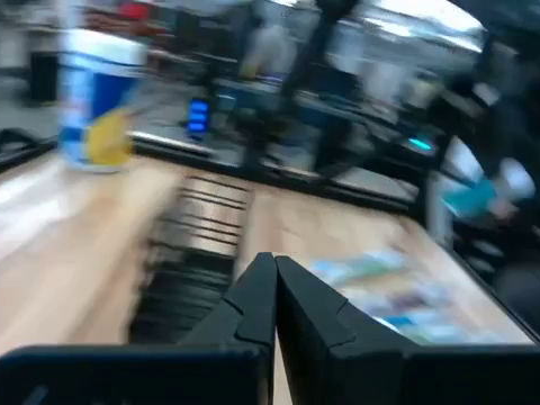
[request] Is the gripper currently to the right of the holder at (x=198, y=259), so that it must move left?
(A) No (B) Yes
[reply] B
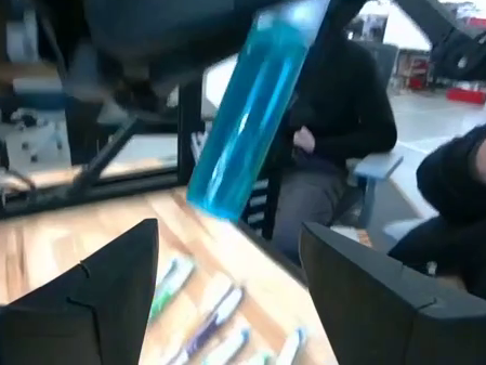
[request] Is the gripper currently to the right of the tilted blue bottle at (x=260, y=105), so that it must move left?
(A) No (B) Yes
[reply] A
